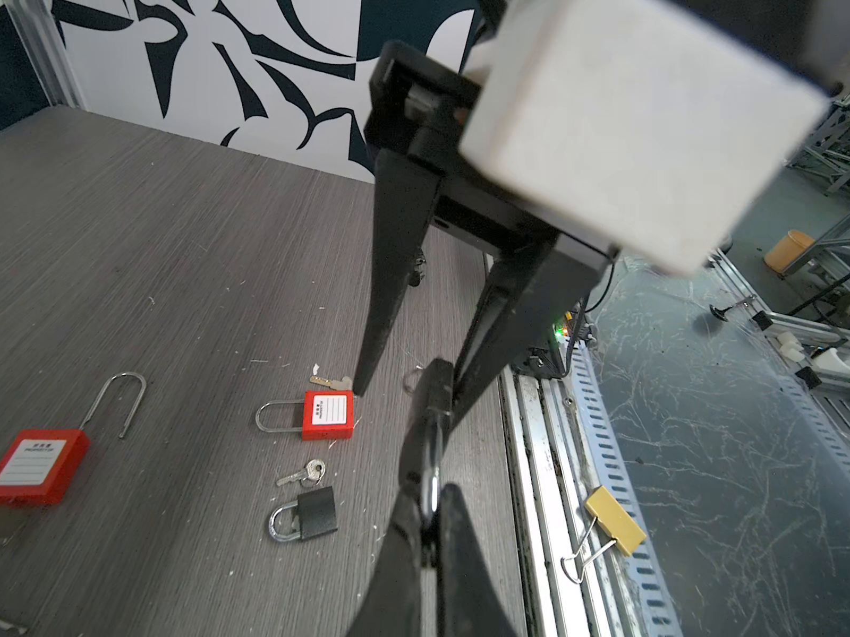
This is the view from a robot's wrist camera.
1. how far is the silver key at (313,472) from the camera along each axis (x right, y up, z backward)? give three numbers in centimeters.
-10.1, -13.9, -31.5
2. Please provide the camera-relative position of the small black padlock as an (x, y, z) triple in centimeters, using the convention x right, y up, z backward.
-9.1, -15.2, -29.1
